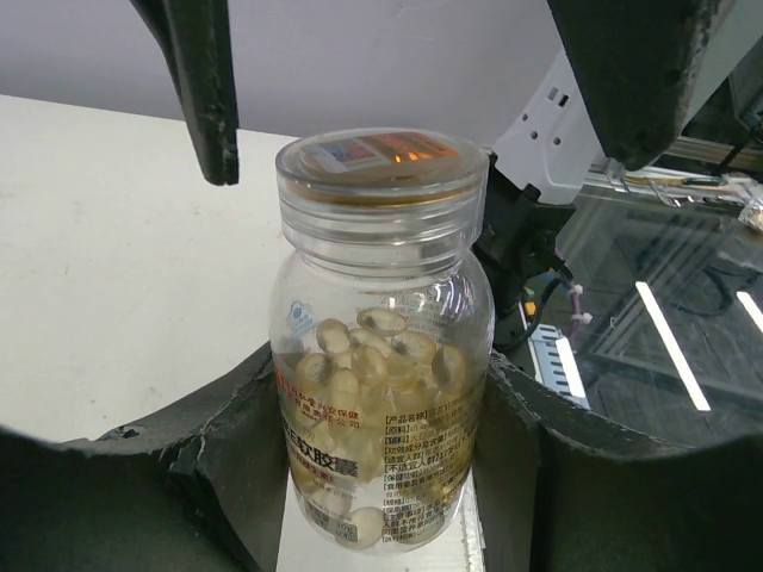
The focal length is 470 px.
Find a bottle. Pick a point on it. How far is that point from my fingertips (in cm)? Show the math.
Where the fingertips would meet: at (382, 347), depth ~ 14.9 cm
Bottle: at (383, 303), depth ~ 8.7 cm
Forward = object depth - fingertip depth = 8.7 - 14.9 = -6.2 cm
Right of the fingertips ~ 0.0 cm
Down from the fingertips ~ -1.6 cm
Straight-line distance = sqrt(forward**2 + right**2 + down**2) = sqrt((-6.2)**2 + 0.0**2 + (-1.6)**2) = 6.4 cm
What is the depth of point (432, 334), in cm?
9.0
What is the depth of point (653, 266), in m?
0.571
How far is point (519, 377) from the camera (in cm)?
10.6
